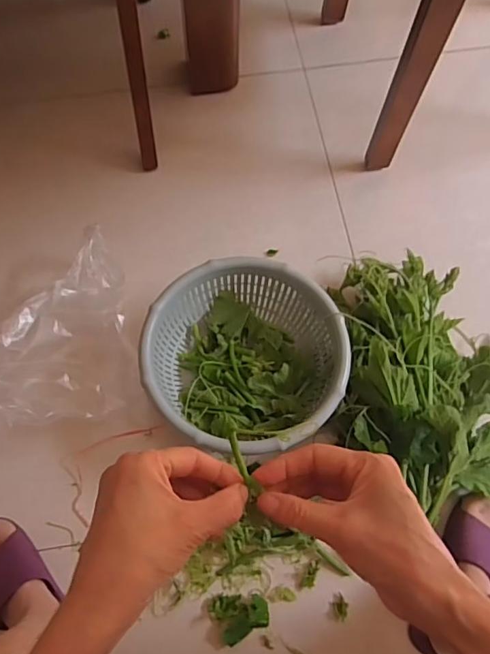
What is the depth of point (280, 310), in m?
0.71
